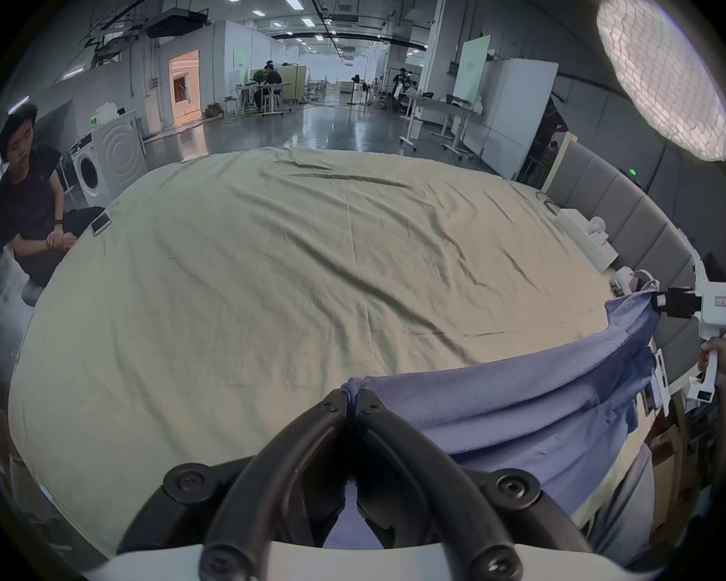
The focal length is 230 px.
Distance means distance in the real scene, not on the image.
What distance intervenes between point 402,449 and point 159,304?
1.242 feet

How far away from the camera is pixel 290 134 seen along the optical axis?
9.024 ft

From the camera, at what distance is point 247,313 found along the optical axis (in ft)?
0.90

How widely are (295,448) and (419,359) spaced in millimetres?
228

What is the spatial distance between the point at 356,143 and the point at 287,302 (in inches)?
117.83

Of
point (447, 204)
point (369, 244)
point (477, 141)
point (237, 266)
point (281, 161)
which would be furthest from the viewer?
point (477, 141)

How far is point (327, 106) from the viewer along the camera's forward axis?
15.110 ft

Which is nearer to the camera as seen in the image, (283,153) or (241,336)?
(241,336)

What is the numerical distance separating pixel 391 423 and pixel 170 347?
0.30 meters

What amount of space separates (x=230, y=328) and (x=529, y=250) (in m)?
0.65

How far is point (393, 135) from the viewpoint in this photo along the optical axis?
10.260 ft

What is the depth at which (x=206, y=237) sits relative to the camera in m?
0.36

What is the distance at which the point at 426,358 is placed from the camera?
0.27 metres

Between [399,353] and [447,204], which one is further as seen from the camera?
[447,204]

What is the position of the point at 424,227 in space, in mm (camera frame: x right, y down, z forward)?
(127, -131, 454)

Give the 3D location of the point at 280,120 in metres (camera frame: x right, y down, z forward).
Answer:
(-1.572, -3.260, 3.413)

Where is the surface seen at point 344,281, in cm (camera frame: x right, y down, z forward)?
(-2.7, -1.3, 32.9)

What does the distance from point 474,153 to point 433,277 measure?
3.99m

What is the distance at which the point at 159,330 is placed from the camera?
233mm

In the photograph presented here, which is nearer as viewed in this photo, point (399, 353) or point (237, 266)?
point (399, 353)

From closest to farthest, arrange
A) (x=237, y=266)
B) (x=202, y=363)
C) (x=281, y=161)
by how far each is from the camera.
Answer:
(x=202, y=363)
(x=237, y=266)
(x=281, y=161)

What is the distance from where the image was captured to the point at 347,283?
1.074 ft

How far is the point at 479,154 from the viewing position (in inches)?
116.80
